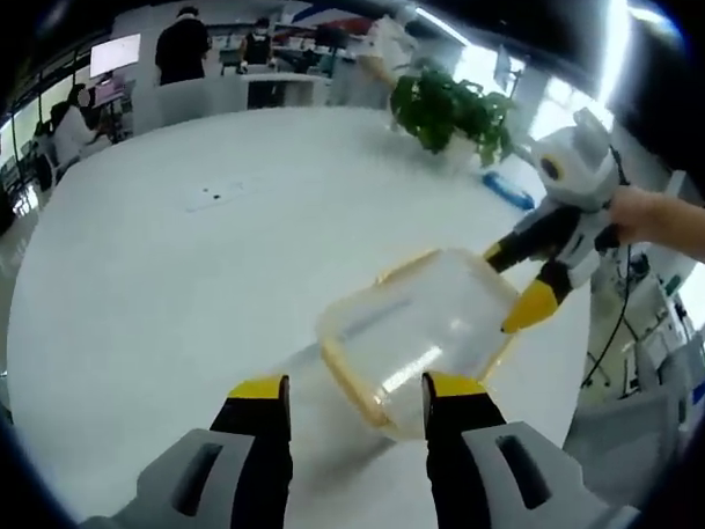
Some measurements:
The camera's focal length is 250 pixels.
- The spot at x=280, y=298 — depth?
(1) 9.4 in (2) 19.2 in
- 1
- Give me the direct distance from the spot at x=529, y=203 to the white table at x=153, y=284.
(1) 55.2 in (2) 33.7 in
- 2
- Which would the camera see as farther away: the spot at x=529, y=203 or the white table at x=153, y=284?
(1) the white table at x=153, y=284 (2) the spot at x=529, y=203
- 2
- How much distance separates the camera from the spot at x=536, y=257?
(1) 2.1 in (2) 8.0 in (3) 4.1 in
- 2
- does the spot at x=292, y=252 exceed 5 in in distance from the camera
(1) No (2) Yes
- 2
- Out of the spot at x=544, y=118 and the spot at x=394, y=134, which is closer in?
(1) the spot at x=394, y=134 (2) the spot at x=544, y=118
- 1
